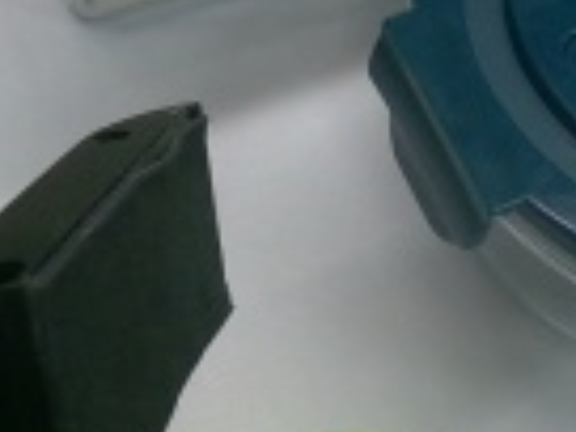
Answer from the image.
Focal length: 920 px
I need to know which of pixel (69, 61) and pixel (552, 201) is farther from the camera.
pixel (69, 61)
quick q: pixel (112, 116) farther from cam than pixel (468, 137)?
yes
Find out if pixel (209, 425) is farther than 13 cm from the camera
yes
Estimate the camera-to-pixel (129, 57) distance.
approx. 26.7 cm
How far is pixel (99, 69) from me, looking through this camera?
approx. 26.5 cm
